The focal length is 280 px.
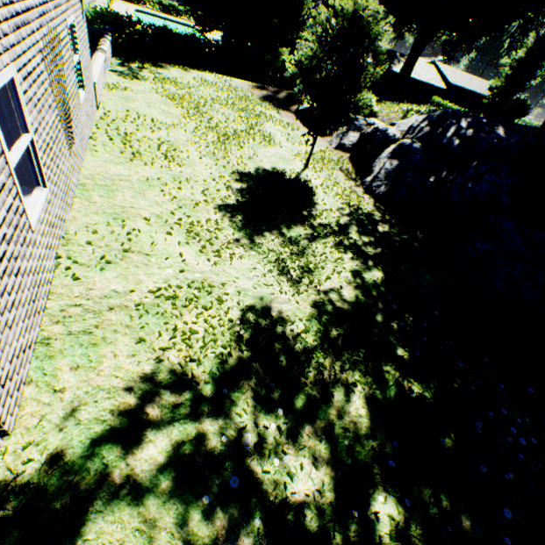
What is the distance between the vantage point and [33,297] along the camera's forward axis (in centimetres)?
350

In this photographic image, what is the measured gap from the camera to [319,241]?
704cm

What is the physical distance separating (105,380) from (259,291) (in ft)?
9.18

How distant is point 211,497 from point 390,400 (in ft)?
9.61

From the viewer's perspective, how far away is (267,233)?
6827 millimetres

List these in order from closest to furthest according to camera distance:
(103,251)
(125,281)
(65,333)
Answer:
(65,333)
(125,281)
(103,251)

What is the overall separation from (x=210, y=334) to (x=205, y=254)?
5.85ft

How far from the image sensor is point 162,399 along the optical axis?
3292mm

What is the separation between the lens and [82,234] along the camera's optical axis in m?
4.95

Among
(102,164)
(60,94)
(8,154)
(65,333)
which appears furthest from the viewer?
(102,164)

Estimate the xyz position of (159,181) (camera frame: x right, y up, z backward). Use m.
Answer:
(-2.81, 2.27, -6.96)

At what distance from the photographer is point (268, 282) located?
5.58m

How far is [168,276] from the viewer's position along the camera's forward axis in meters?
4.64

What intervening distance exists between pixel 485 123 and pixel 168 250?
12.5m

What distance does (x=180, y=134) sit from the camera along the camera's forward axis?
387 inches

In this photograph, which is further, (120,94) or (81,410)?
(120,94)

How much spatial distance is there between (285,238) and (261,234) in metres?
0.60

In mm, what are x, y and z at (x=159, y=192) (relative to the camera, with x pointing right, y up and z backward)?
(-2650, 1876, -6564)

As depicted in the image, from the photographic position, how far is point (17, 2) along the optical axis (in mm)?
3343

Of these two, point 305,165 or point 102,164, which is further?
point 305,165

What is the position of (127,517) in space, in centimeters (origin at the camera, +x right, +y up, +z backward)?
(-124, -209, -241)

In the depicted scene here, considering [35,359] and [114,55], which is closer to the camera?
[35,359]

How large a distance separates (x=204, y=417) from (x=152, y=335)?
1.29 metres
